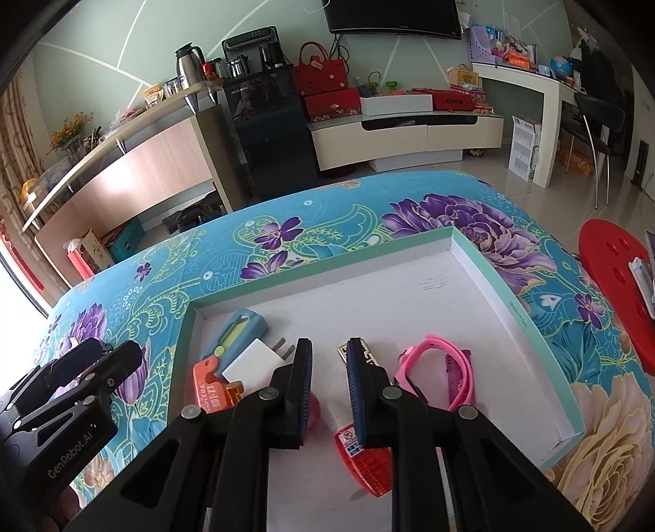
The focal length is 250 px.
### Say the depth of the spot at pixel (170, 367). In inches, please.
8.6

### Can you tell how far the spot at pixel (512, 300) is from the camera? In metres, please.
0.162

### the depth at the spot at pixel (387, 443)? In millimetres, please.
63

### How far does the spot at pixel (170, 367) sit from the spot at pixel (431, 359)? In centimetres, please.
25.2

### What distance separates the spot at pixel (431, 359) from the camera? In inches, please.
6.8

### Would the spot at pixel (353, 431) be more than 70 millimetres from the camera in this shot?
yes

